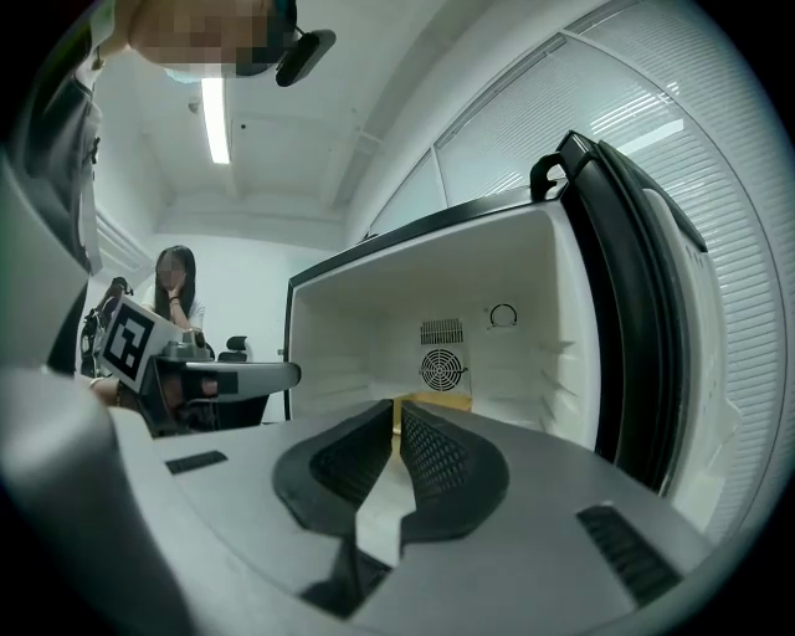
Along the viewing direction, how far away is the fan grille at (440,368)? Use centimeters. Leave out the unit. 35
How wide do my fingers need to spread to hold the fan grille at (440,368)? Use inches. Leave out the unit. 3
